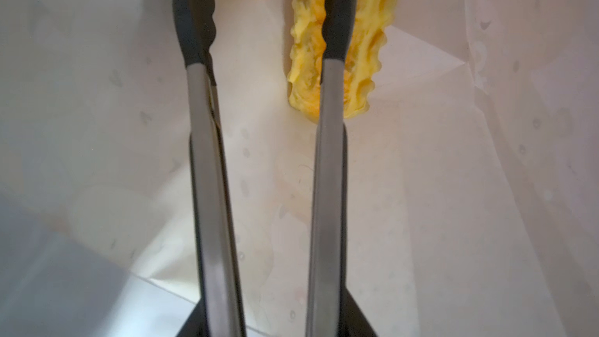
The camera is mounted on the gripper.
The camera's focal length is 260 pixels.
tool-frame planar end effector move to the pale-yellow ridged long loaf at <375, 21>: 5.9 cm to the right / 8.2 cm up
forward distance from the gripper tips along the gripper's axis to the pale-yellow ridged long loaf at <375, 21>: 10.4 cm
